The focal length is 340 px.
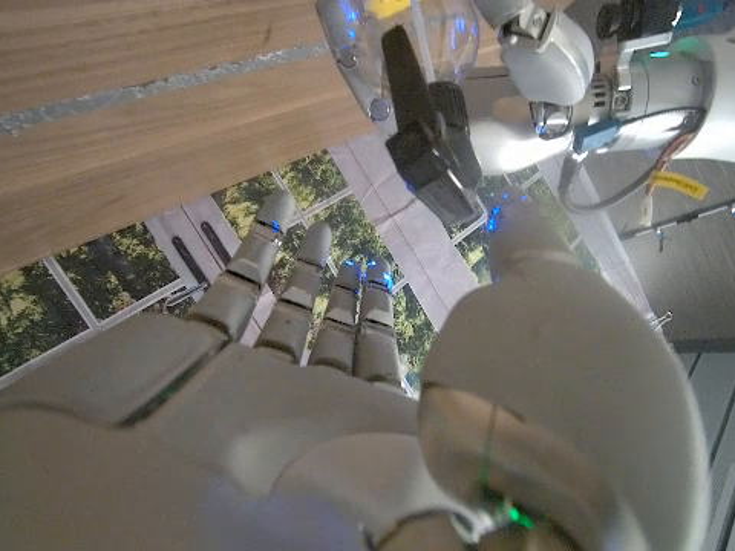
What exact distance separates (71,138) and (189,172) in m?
0.157

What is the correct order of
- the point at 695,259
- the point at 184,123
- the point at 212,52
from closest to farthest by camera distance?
1. the point at 212,52
2. the point at 184,123
3. the point at 695,259

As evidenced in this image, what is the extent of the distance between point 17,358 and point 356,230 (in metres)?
0.491

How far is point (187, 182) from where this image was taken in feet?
1.608

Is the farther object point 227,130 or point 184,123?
point 227,130

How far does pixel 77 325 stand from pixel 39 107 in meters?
0.297

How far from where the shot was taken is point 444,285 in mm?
705

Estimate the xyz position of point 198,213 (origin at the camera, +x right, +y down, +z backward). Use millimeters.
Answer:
(-261, -88, -551)

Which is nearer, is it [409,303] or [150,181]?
[150,181]

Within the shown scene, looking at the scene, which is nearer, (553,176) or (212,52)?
(212,52)

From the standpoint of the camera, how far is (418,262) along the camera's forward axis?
2.273 feet

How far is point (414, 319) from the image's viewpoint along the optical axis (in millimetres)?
663

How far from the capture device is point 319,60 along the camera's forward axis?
1.328 ft

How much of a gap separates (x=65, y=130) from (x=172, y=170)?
0.140 metres

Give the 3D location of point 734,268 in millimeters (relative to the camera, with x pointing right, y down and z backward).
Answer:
(1775, -30, -1564)

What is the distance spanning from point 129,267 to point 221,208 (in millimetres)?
148

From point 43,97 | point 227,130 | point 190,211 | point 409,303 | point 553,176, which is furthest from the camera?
point 553,176

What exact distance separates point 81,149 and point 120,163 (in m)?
0.045

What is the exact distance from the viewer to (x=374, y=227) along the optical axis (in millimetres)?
672

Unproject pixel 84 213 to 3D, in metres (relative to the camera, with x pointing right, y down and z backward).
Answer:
(-0.327, -0.066, -0.419)

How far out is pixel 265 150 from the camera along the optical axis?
21.03 inches

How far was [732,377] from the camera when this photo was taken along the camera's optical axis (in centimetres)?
156.7

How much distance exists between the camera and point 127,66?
27.9cm
